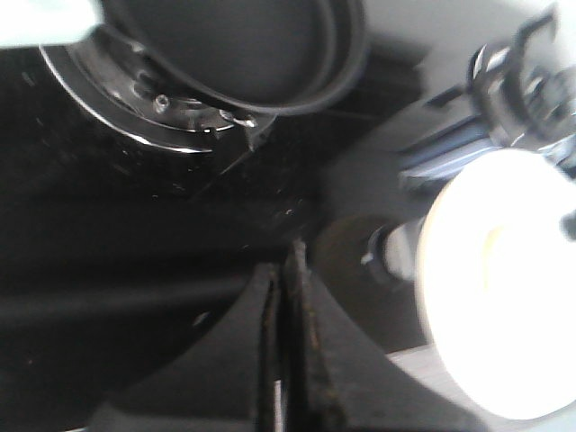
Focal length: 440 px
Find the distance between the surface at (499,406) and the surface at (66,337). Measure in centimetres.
Around 25.8 cm

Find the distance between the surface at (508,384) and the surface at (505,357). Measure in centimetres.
Around 1.8 cm

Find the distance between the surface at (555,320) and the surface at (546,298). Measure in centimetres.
Around 1.7 cm

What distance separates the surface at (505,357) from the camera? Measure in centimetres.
Around 30.2 cm

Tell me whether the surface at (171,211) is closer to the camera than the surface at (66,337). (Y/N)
N

